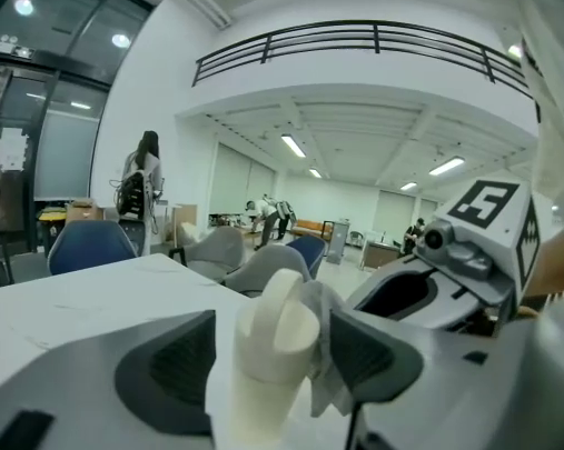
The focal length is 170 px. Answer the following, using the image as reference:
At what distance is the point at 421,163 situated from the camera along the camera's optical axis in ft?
10.739

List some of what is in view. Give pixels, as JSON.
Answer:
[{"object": "container", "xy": [271, 351]}, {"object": "cloth", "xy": [318, 355]}]

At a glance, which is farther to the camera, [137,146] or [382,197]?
[382,197]

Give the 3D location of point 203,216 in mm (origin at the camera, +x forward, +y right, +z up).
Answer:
(3621, -1814, 211)

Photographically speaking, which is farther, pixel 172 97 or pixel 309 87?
pixel 172 97

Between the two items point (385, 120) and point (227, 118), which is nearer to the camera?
point (385, 120)

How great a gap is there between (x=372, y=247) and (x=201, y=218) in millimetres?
4144

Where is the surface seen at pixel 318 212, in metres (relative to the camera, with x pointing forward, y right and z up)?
(5.525, 1.229, 0.413)

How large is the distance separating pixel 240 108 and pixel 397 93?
8.053ft

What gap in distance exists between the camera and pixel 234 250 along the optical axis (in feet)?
3.624

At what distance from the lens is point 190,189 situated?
10.425 ft

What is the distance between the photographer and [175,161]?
2.712 m

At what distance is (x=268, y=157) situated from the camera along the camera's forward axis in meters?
5.034

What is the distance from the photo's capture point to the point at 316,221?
5624 millimetres

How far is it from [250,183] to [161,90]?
11.155 ft

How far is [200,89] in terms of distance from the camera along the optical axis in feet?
7.012

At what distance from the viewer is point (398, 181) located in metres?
4.434

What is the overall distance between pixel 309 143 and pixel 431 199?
423.2 cm
